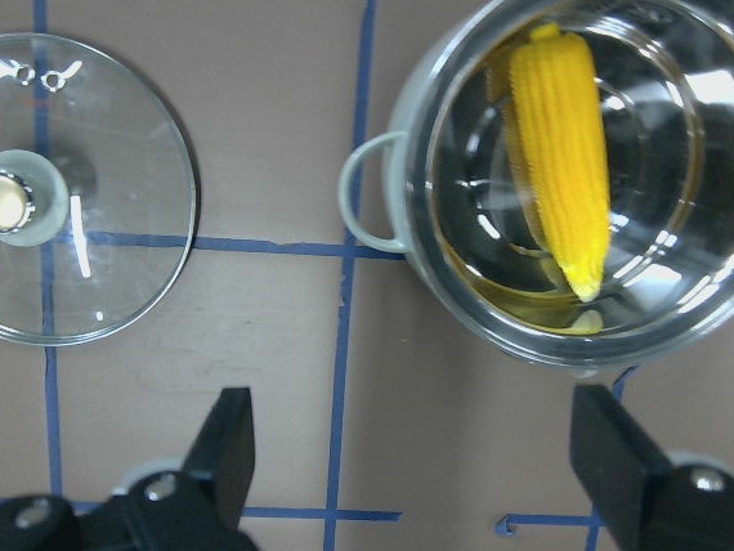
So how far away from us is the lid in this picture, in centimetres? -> About 47.4 centimeters.
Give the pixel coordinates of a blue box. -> No blue box in view, so I can't say.
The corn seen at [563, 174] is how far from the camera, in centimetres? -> About 37.6 centimeters.
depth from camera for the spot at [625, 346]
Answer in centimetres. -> About 37.1 centimeters.
